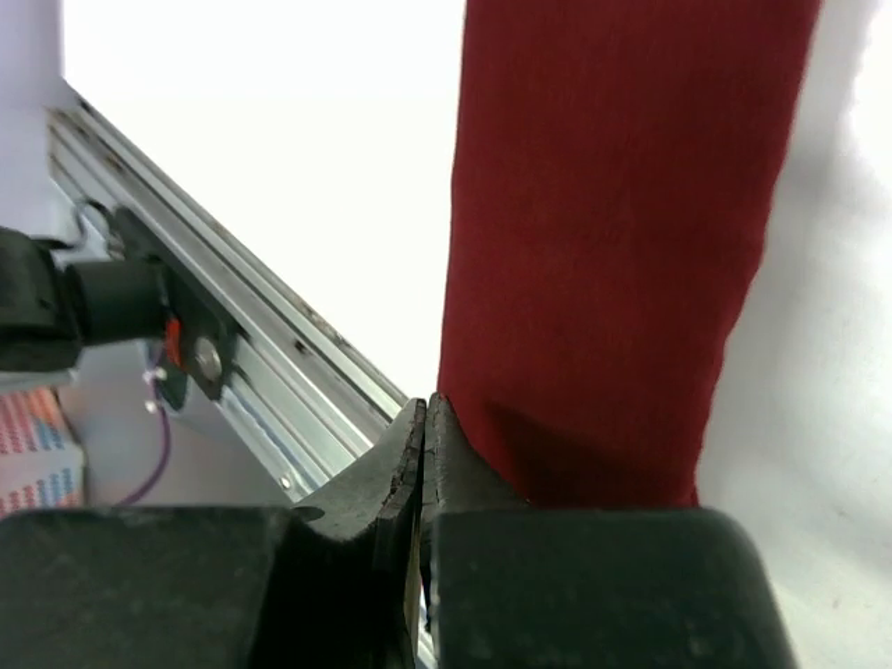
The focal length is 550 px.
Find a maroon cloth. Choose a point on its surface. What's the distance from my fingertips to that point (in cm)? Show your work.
Where the fingertips would meet: at (429, 409), depth ≈ 14.9 cm
Maroon cloth: at (623, 126), depth ≈ 14.2 cm
Forward = object depth − fingertip depth = 14.2 − 14.9 = -0.7 cm
Right of the fingertips ≈ 5.0 cm
Down from the fingertips ≈ -7.4 cm
Straight-line distance = √(forward² + right² + down²) = √((-0.7)² + 5.0² + (-7.4)²) = 9.0 cm
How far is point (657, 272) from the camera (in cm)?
14.7
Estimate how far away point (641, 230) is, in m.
0.146
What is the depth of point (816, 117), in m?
0.137
